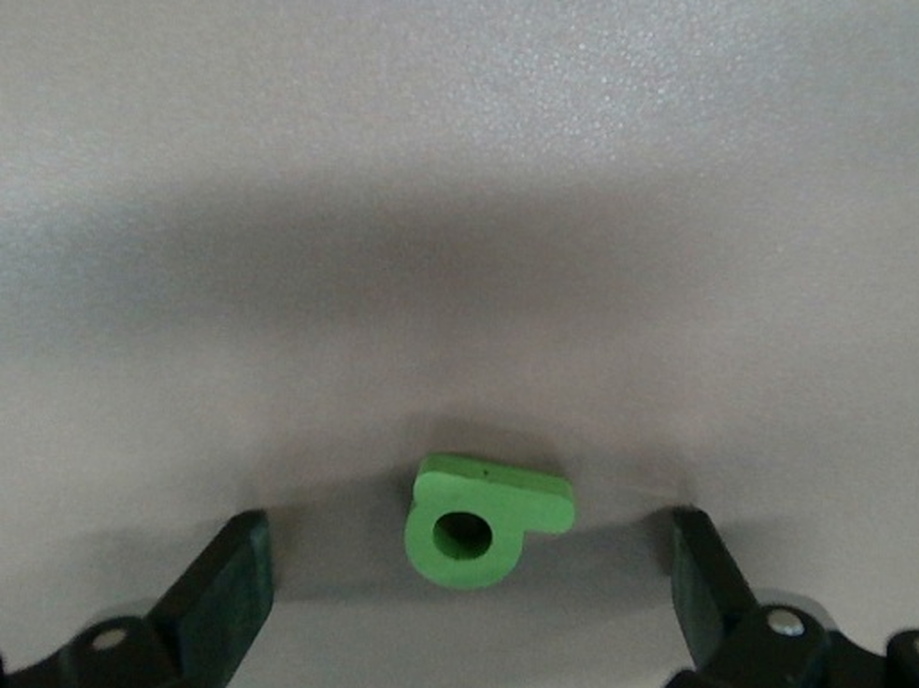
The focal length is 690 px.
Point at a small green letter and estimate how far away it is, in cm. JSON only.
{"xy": [472, 513], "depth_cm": 14.2}
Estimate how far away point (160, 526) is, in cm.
14.0
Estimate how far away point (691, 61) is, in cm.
12.8
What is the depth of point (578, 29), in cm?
12.6
